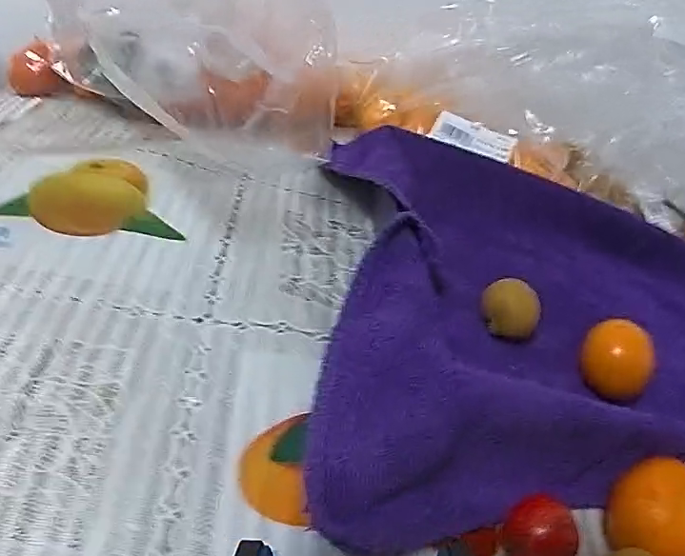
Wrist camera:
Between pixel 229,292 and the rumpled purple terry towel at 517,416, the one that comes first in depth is the rumpled purple terry towel at 517,416.
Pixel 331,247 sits 0.27 meters from the camera.
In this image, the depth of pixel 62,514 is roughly 0.13 meters.
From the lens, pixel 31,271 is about 0.20 meters away.
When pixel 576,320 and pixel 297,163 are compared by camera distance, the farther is pixel 297,163.
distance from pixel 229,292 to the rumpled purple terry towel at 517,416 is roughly 0.12 meters
